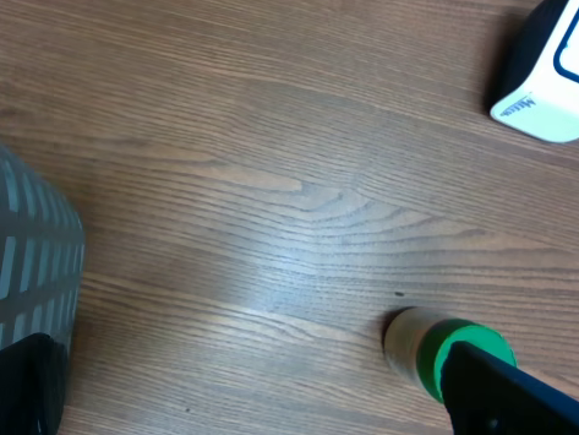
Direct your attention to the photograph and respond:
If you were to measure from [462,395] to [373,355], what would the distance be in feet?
0.974

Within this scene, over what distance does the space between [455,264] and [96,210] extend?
0.337m

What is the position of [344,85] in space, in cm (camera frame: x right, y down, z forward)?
(5.2, -12.7, 38.9)

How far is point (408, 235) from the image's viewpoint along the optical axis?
389mm

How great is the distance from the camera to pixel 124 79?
34.6 cm

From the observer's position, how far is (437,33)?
414 mm

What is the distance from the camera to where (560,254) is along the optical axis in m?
0.421

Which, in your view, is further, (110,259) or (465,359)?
(110,259)

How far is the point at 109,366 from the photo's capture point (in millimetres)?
324

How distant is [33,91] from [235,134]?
0.182 m

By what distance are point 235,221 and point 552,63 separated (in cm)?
30.0

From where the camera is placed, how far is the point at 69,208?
0.296m

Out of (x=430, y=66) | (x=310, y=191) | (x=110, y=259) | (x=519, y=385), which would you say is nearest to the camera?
(x=519, y=385)

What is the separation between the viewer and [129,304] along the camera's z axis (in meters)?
0.331

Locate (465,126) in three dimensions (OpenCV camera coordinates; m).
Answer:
(0.173, -0.090, 0.411)

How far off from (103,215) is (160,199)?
51mm

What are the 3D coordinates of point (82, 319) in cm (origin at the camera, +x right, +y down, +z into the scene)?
(-17.6, 8.7, 32.2)

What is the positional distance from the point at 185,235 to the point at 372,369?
20.9cm

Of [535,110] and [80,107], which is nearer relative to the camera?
[80,107]

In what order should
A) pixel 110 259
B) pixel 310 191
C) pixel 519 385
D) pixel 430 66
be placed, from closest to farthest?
pixel 519 385, pixel 110 259, pixel 310 191, pixel 430 66

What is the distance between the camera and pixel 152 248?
0.339 metres

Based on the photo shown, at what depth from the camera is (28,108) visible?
0.327m

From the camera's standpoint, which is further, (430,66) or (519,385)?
(430,66)
